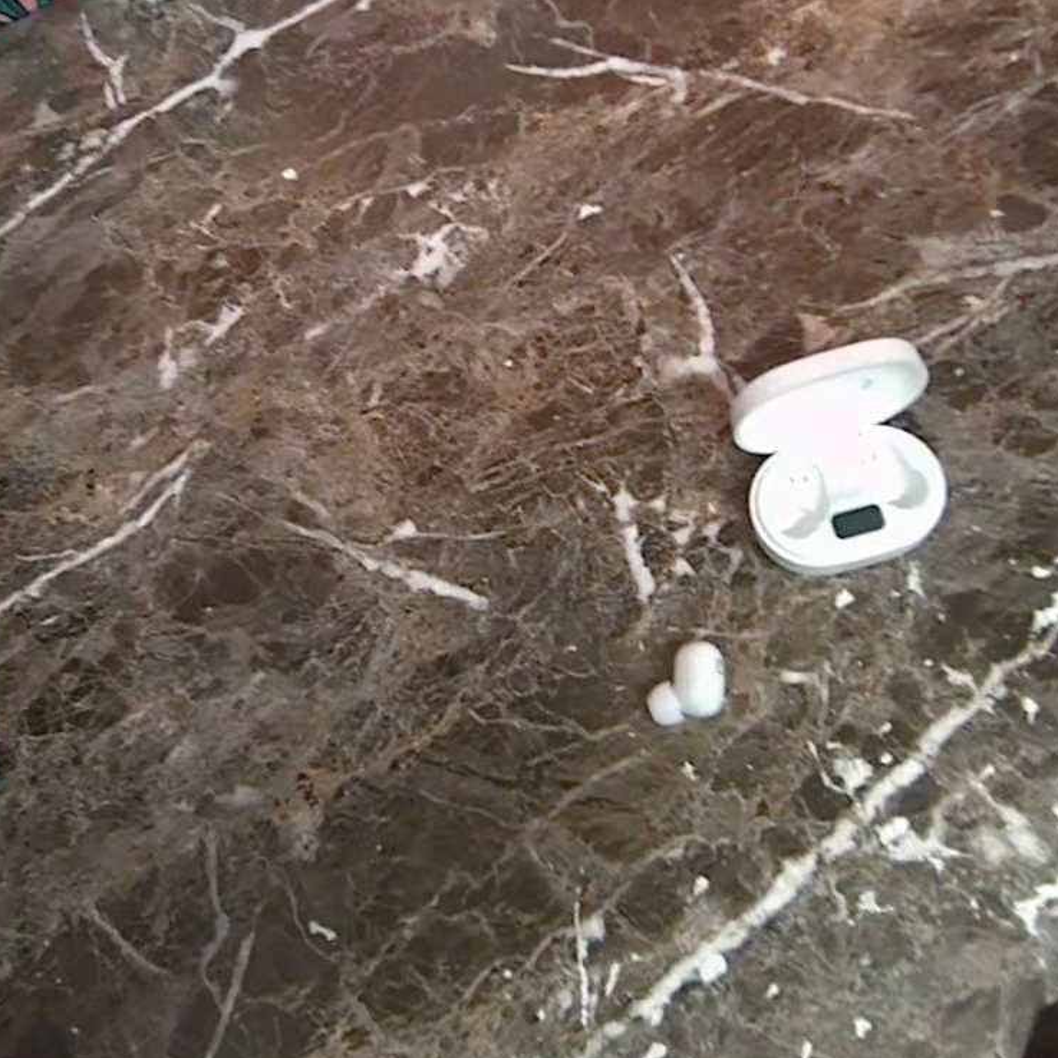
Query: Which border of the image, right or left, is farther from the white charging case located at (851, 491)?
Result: left
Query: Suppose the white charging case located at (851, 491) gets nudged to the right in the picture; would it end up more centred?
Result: no
